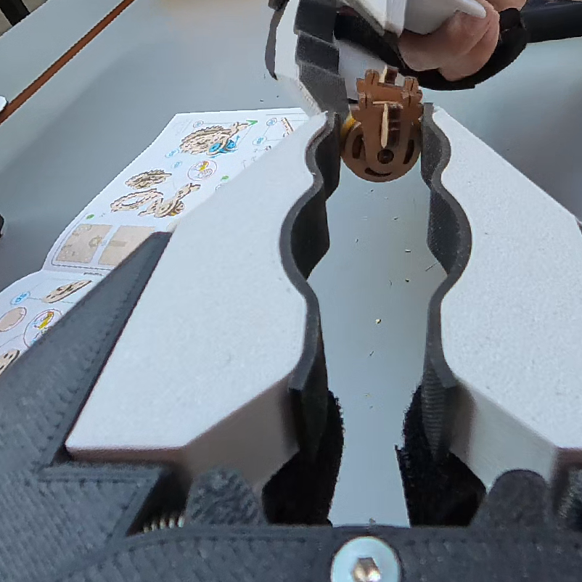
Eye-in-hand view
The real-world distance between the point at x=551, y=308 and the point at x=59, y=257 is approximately 33.8 centimeters.
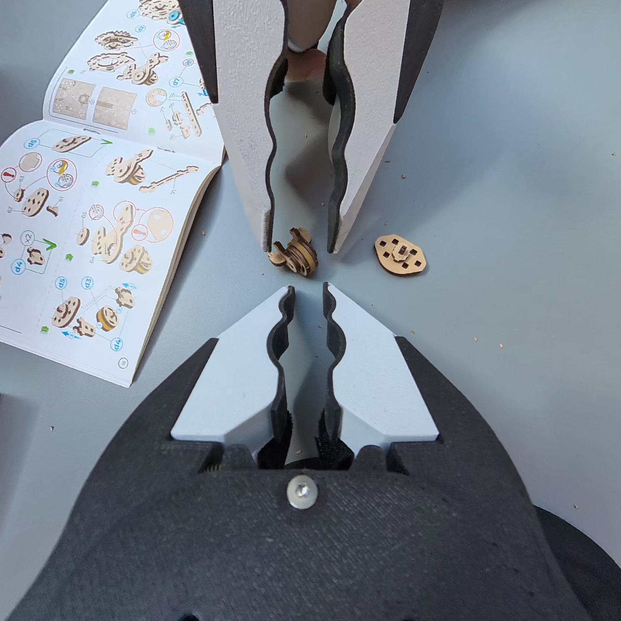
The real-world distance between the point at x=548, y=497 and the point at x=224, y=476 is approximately 17.1 centimeters.
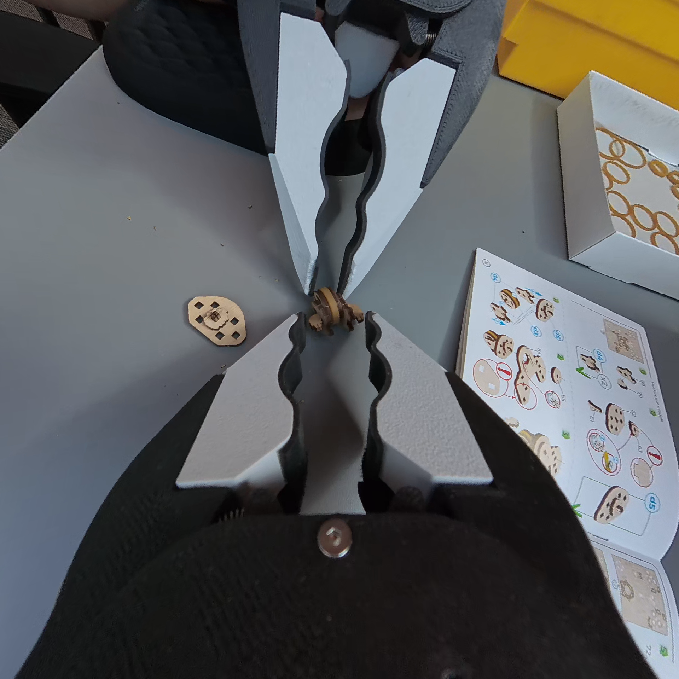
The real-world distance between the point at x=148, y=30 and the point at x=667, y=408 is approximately 41.0 centimeters.
